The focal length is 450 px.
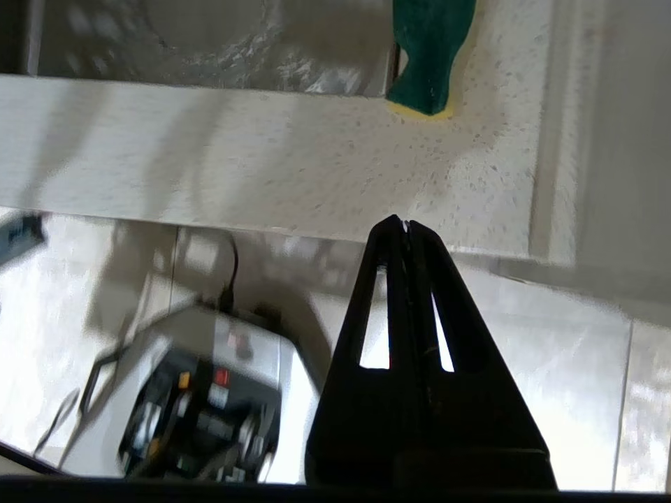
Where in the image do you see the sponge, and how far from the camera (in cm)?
(430, 48), 28.7 cm

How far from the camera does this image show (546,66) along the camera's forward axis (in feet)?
0.972

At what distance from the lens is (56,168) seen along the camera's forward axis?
1.155 ft

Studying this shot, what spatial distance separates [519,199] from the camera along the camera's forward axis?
0.305 metres

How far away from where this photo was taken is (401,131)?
316 mm

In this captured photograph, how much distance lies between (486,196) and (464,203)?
0.61 inches

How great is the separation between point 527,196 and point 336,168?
0.135m

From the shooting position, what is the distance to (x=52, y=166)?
1.156 feet

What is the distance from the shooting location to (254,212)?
33.2cm

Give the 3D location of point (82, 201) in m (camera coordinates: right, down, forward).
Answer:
(-0.189, -0.038, 0.349)

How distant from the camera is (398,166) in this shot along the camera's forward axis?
0.317m

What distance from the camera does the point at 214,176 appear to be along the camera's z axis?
337 millimetres

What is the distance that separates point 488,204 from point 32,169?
340 millimetres

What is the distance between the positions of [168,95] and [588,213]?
0.300 metres

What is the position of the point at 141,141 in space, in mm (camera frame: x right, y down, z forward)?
(-144, -82, 344)
